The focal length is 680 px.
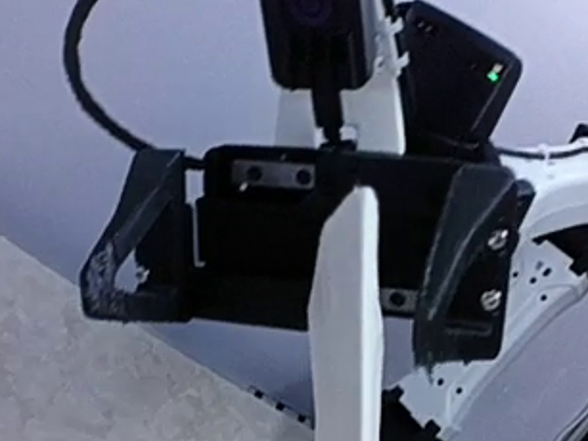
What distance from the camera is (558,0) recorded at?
0.680m

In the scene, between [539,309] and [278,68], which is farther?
[539,309]

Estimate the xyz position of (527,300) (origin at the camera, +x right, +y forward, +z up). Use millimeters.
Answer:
(194, 539, -65)

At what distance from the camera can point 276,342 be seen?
0.808m

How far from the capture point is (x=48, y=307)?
2.285 feet

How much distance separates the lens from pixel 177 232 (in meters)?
0.249

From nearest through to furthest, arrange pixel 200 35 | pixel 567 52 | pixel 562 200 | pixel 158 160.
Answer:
pixel 158 160
pixel 562 200
pixel 567 52
pixel 200 35

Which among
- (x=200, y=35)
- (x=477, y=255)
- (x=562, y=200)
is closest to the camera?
(x=477, y=255)

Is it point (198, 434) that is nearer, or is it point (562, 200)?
point (562, 200)

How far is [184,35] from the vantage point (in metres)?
0.761

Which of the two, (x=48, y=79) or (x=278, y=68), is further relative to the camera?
(x=48, y=79)

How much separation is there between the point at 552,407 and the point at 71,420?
56.8 centimetres

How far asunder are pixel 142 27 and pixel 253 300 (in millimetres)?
593

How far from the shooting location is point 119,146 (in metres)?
0.804

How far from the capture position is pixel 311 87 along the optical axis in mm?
233

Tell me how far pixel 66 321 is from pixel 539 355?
54.9 centimetres

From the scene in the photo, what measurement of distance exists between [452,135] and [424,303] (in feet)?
0.411

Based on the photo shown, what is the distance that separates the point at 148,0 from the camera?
759 millimetres

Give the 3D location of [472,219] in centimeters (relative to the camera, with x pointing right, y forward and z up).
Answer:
(5.9, 21.9, 0.1)

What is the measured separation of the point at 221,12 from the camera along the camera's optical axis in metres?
0.748

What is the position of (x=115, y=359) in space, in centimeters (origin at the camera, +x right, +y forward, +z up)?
(-18.7, 68.0, -14.2)

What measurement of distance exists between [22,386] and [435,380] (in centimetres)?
36.6

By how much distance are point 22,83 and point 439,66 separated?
65.7 cm
